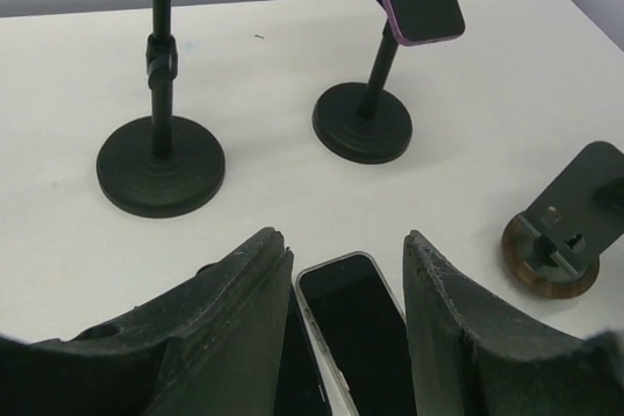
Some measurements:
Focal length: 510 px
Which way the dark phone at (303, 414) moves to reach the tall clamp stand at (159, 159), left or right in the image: left.
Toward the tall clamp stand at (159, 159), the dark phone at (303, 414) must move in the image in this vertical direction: up.
